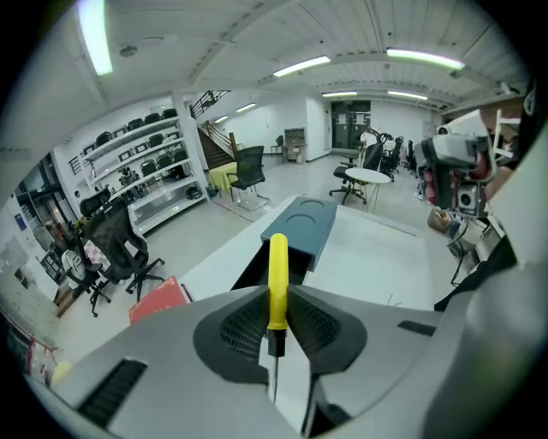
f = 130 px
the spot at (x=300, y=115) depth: 3734 millimeters.
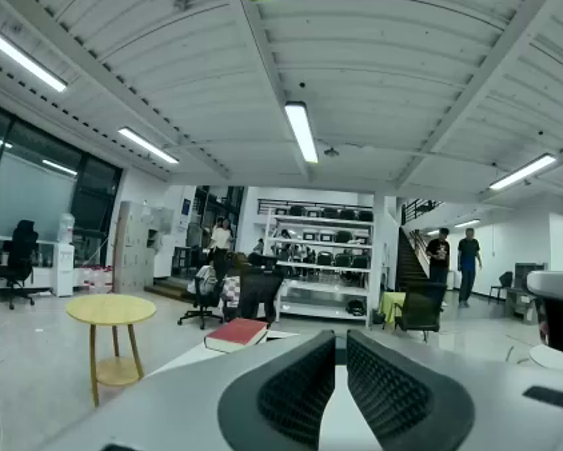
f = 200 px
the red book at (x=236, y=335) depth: 800 millimeters.
